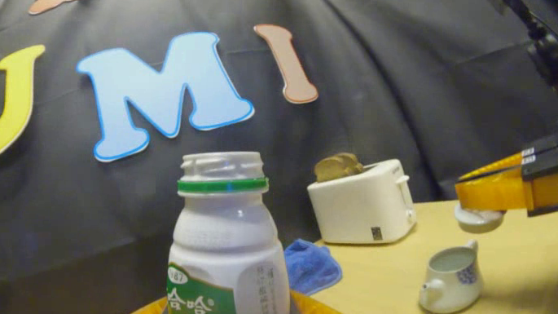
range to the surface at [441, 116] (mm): 730
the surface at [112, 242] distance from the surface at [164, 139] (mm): 274
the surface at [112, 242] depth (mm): 423
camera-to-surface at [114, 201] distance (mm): 442
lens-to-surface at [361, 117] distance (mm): 869
